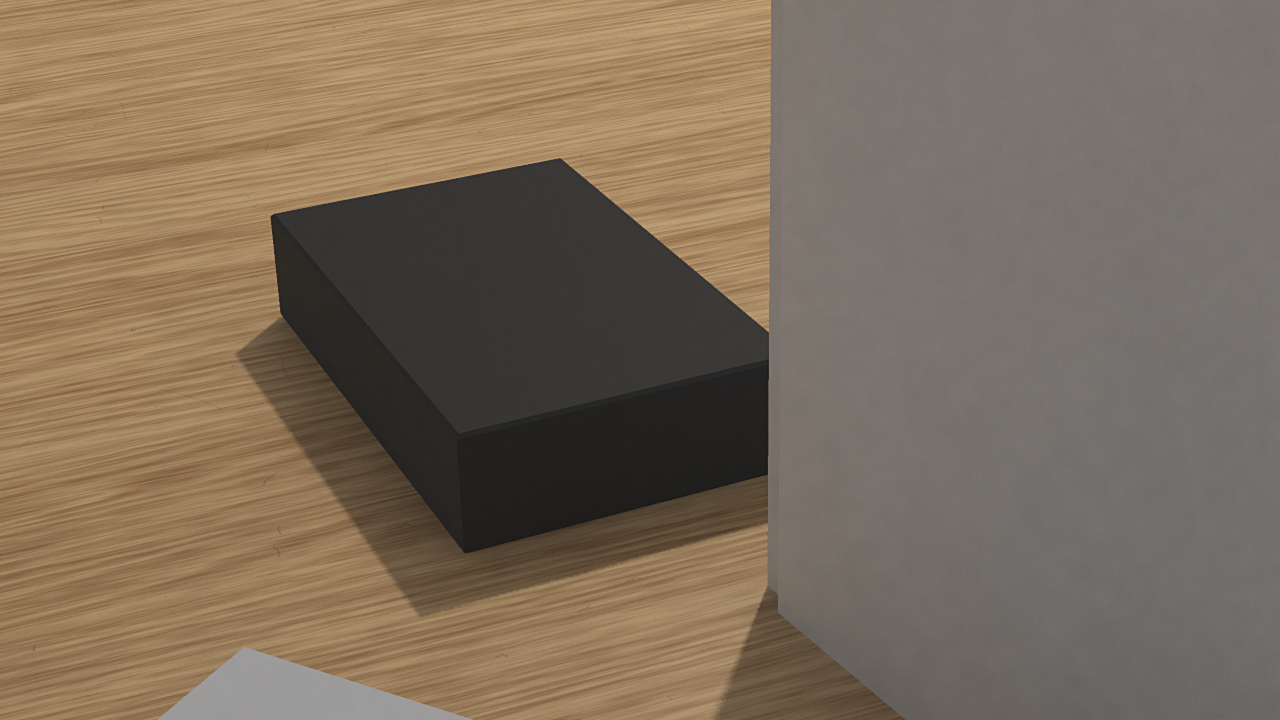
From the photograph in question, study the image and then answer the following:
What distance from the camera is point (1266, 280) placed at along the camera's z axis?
28.9 centimetres

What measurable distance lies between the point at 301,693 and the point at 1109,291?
0.133 metres

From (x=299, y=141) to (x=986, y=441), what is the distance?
0.338 metres

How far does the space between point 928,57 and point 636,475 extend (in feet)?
0.464

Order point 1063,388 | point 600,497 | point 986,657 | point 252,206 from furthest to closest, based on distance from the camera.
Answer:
point 252,206, point 600,497, point 986,657, point 1063,388

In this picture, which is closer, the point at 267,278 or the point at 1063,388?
the point at 1063,388

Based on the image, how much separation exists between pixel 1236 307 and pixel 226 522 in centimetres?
23.4

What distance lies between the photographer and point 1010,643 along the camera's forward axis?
0.360 metres

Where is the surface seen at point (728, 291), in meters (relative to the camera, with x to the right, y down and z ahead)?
(0.022, -0.017, 0.551)

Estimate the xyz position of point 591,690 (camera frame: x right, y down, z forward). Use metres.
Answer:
(-0.009, 0.059, 0.404)

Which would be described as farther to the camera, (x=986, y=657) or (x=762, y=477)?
(x=762, y=477)

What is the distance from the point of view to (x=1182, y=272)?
30.3 cm

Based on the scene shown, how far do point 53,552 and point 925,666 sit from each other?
0.585 ft

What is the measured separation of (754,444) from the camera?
465 millimetres

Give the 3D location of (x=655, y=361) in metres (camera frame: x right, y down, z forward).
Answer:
(0.003, 0.000, 0.459)

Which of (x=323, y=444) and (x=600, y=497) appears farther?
(x=323, y=444)

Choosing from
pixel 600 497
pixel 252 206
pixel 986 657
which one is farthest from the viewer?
pixel 252 206

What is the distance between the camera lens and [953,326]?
35.2cm

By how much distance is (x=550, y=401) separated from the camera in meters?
0.445

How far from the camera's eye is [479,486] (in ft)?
1.443

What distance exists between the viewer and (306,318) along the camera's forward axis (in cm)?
52.0

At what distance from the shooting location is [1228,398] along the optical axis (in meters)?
0.301

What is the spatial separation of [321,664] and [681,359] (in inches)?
3.88
